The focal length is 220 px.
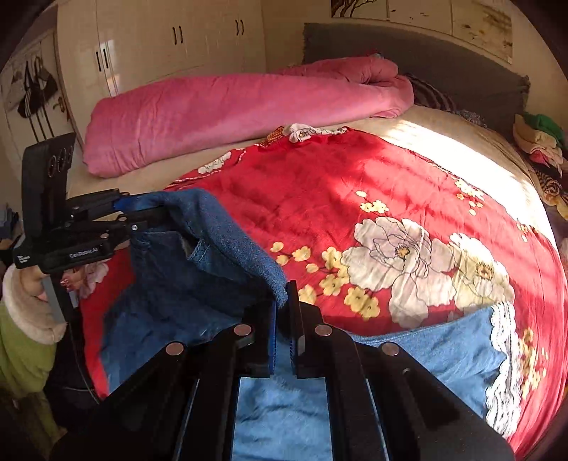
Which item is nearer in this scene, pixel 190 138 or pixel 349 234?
pixel 349 234

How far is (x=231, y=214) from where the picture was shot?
0.32 metres

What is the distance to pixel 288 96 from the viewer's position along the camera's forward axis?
52.3 centimetres

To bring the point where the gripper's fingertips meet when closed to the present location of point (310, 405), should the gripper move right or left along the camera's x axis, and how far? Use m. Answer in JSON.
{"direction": "right", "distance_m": 0.023}

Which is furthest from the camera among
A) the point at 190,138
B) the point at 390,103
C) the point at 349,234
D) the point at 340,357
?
the point at 390,103

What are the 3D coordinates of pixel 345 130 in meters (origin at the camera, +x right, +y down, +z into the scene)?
(0.160, -0.260, 0.493)

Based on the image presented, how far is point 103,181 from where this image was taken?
488 mm

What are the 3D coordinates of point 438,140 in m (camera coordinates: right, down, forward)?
(0.543, -0.320, 0.560)

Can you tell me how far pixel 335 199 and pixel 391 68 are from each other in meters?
1.26

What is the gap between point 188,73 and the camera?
162.8 cm

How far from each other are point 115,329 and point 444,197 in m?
0.56

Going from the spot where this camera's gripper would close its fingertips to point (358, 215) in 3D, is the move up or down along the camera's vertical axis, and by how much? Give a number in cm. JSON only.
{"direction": "up", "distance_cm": 6.2}

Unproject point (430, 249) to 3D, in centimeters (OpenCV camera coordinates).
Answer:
(20.6, 2.3, 25.1)

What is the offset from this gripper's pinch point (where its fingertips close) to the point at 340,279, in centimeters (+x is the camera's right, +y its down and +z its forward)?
(6.5, 1.6, 11.0)

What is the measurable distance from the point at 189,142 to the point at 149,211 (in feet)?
1.38

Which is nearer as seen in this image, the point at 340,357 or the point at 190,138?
the point at 340,357

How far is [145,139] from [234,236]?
52.5 centimetres

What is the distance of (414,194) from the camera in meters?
0.34

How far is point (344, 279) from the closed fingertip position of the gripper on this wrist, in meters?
0.13

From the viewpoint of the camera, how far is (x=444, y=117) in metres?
0.84

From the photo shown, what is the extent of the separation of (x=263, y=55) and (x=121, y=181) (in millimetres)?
2648

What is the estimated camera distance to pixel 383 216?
30.2cm

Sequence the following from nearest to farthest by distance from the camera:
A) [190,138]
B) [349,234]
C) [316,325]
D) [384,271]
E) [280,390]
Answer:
[316,325]
[280,390]
[384,271]
[349,234]
[190,138]

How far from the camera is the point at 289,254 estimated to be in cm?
26.8

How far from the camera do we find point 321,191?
0.34 metres

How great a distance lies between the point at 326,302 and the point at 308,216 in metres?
0.13
